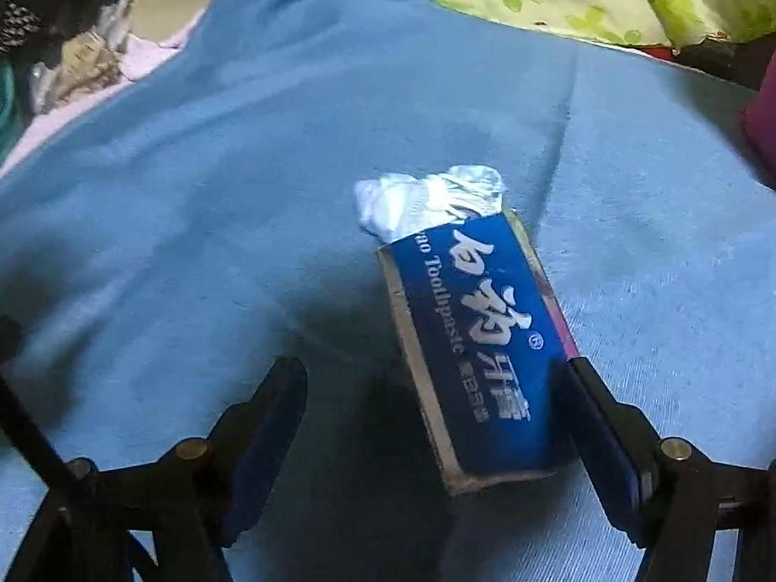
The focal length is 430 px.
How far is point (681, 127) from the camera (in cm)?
33.9
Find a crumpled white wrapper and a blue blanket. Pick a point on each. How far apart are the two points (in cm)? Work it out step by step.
Crumpled white wrapper: pixel (429, 200), depth ~ 20.9 cm
Blue blanket: pixel (281, 172), depth ~ 27.7 cm
Difference across the image ~ 10.3 cm
Depth difference = 27.7 - 20.9 = 6.8 cm
Distance = sqrt(difference across the image**2 + depth difference**2) = sqrt(10.3**2 + 6.8**2) = 12.3 cm
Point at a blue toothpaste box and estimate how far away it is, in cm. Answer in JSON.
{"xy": [478, 348], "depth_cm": 11.4}
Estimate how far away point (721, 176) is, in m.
0.28
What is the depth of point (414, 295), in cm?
12.3
